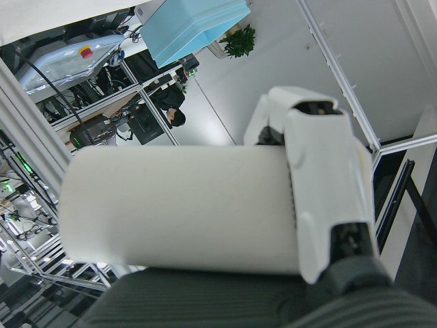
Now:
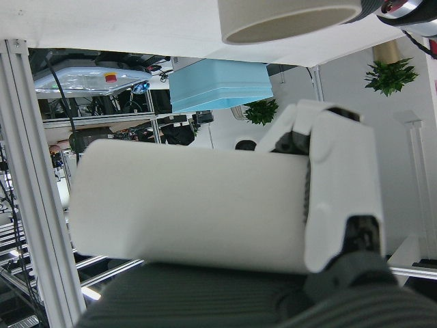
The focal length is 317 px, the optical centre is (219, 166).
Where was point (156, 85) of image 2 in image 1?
[130, 50]
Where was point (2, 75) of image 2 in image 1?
out of view
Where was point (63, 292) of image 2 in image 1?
hidden
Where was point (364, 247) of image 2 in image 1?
on the gripper
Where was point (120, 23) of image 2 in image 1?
out of view
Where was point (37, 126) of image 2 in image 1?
[40, 122]
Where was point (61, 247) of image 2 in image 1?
hidden
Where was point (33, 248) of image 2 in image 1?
hidden
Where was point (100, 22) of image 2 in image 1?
out of view
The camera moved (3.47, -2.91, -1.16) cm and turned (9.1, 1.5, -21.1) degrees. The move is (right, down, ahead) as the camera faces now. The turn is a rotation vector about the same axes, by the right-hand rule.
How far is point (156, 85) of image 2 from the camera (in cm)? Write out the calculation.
Match in image 1: (130, 50)
Lens distortion: small
With the camera's turn undone = (130, 50) rotated by (-9.1, -1.5, 21.1) degrees = (163, 79)
Disparity in x = 163 − 156 = 7 px, too small to triangulate
Depth ≈ 149.4 cm
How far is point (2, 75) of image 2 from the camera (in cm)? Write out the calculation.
Match in image 1: out of view, so can't triangulate
Depth ≈ 54.0 cm
